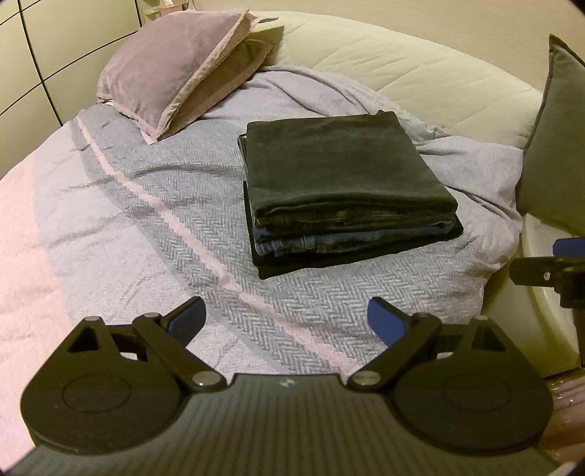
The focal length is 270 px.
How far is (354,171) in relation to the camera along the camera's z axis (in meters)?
0.384

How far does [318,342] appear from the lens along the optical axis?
0.326m

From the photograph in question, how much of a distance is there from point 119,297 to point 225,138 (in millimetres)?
416

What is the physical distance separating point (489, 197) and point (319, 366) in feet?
1.391

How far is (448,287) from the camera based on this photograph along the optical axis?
1.126 ft

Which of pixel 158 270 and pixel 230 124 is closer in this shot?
pixel 158 270

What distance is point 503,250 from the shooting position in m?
0.397

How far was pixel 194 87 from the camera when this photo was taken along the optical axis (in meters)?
0.622

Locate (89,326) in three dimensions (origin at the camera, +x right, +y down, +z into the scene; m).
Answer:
(-0.075, 0.031, 0.077)

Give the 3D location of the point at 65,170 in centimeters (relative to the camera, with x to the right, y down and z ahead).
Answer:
(-73.4, -23.7, 63.2)

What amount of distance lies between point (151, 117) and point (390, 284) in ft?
2.397

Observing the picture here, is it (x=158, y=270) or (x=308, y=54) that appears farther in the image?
(x=308, y=54)

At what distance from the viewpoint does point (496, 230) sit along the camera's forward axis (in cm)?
40.2

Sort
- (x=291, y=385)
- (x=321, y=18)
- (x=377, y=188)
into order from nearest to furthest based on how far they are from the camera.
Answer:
(x=291, y=385) → (x=377, y=188) → (x=321, y=18)

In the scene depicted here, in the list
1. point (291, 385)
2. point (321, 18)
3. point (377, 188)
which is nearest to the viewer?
point (291, 385)

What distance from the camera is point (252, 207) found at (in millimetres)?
339

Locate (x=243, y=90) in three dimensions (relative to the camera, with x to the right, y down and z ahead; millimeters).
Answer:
(-143, -445, 702)

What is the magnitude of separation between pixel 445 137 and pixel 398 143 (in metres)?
0.149

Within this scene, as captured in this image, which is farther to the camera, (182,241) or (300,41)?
(300,41)

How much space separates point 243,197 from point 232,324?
0.775ft

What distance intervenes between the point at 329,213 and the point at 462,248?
0.783ft

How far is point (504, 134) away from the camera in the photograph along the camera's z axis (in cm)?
41.4

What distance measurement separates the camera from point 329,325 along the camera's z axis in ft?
1.092
